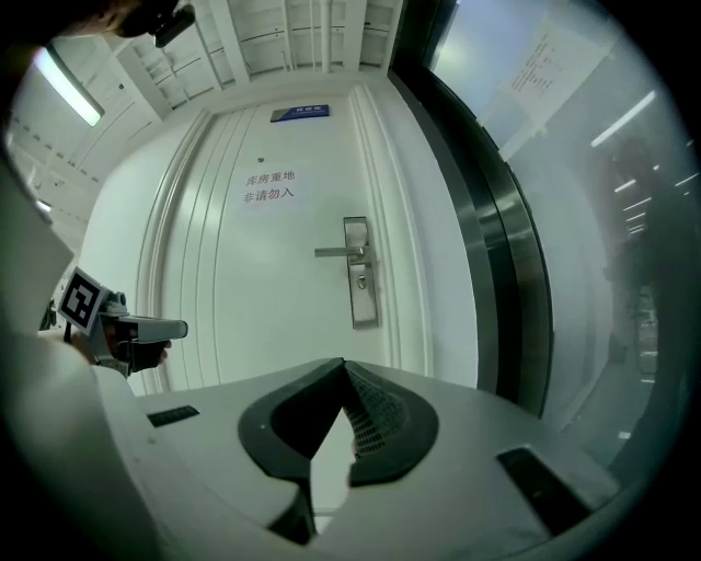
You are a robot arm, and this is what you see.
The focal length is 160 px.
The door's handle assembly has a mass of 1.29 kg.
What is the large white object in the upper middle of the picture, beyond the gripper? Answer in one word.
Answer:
Door
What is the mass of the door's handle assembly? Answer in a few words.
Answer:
1.29 kg
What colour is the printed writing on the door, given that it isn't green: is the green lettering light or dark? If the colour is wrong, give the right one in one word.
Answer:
Red
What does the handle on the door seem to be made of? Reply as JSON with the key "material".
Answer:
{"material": "metal"}
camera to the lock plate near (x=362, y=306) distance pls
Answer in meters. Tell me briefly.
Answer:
Relative to the camera, the lock plate near (x=362, y=306) sits at a depth of 0.457 m.
